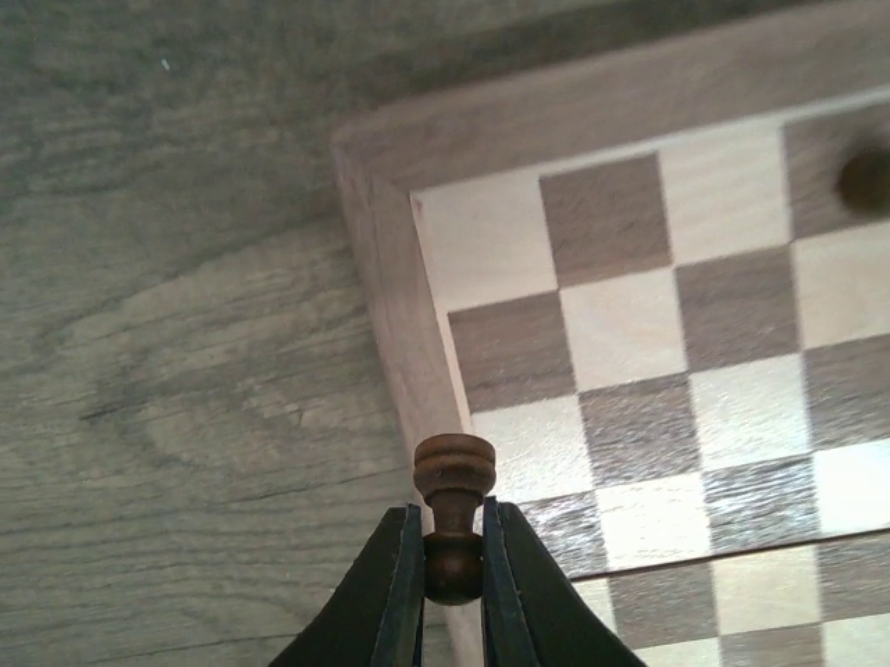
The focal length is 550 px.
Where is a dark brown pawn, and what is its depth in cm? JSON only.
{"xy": [455, 462], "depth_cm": 9.8}
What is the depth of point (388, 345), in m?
0.152
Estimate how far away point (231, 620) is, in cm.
20.6
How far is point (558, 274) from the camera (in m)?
0.145
